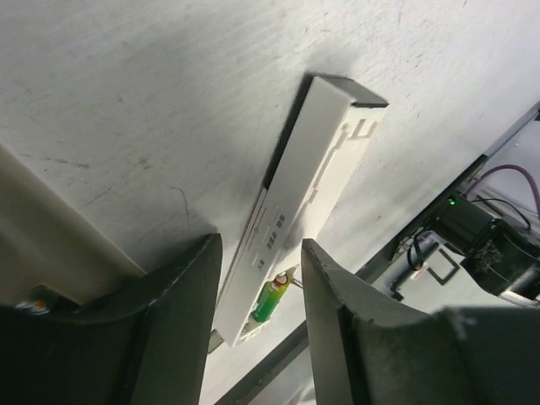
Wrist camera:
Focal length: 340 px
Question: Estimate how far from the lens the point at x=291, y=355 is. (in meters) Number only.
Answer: 0.440

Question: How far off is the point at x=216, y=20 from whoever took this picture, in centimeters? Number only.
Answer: 8.7

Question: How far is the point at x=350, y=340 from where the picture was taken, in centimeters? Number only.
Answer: 5.7

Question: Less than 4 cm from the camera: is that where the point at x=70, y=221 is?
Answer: no

